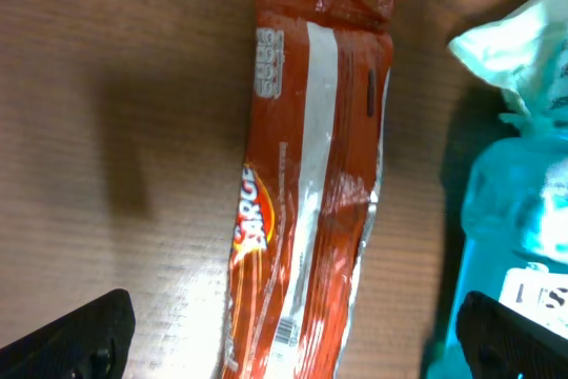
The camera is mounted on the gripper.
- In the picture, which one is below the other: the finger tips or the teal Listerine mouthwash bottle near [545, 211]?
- The finger tips.
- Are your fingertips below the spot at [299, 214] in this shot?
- Yes.
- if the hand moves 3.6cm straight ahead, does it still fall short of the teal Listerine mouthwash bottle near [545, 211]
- No.
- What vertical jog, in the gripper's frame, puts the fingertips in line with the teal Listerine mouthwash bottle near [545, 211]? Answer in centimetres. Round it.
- Up: 2cm.
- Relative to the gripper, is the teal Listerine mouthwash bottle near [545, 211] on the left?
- No.
